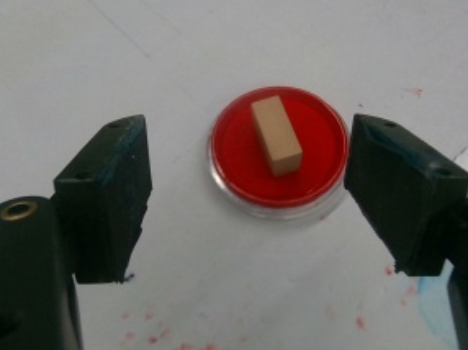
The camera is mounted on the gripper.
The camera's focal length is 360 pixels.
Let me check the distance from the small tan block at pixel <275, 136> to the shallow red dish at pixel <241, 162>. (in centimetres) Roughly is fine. Roughly 3 cm in a straight line.
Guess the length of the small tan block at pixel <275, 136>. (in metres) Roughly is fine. I make the small tan block at pixel <275, 136> about 0.04 m.
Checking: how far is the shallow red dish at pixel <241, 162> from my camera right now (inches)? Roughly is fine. I'd estimate 8 in.
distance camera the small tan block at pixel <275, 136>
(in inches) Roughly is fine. Depth: 7 in.
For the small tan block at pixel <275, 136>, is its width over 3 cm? No
